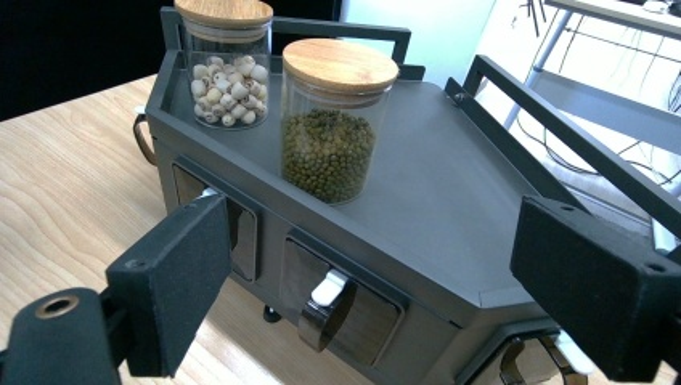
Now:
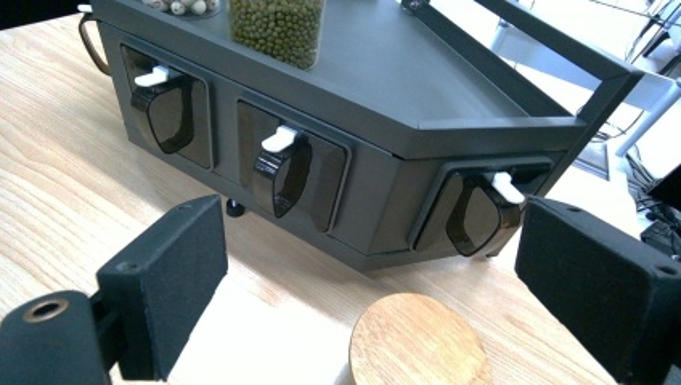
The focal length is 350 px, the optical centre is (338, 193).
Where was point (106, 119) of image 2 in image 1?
[150, 202]
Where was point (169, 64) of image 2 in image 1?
[219, 190]
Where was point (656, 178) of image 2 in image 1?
out of view
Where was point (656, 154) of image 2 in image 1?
out of view
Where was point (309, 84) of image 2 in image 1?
[364, 241]
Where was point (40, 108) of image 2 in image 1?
[90, 190]
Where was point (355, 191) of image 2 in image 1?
[405, 339]
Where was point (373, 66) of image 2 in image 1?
[422, 185]
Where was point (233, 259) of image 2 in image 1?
[269, 374]
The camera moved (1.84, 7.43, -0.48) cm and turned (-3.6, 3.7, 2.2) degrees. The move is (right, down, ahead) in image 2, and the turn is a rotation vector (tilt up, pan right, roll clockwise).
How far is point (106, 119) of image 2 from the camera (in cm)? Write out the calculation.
Match in image 1: (150, 202)
Lens distortion: small
With the camera's turn undone = (150, 202) rotated by (3.6, -3.7, -2.2) degrees = (120, 188)
Parallax in y = 188 - 119 = 69 px
Pixels from centre = 188 - 193 = -5 px
Depth = (focal length * move down - pixels from centre * move ahead) / parallax = (350 * 7.43 - (-5) * (-0.48)) / 69 = (2600.5 - 2.4) / 69 = 2598.1 / 69 = 37.7 cm
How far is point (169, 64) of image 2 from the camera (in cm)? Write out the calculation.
Match in image 1: (219, 190)
Lens distortion: small
With the camera's turn undone = (219, 190) rotated by (3.6, -3.7, -2.2) degrees = (192, 173)
Parallax in y = 173 - 64 = 109 px
Pixels from centre = 173 - 193 = -20 px
Depth = (focal length * move down - pixels from centre * move ahead) / parallax = (350 * 7.43 - (-20) * (-0.48)) / 109 = (2600.5 - 9.6) / 109 = 2590.9 / 109 = 23.8 cm
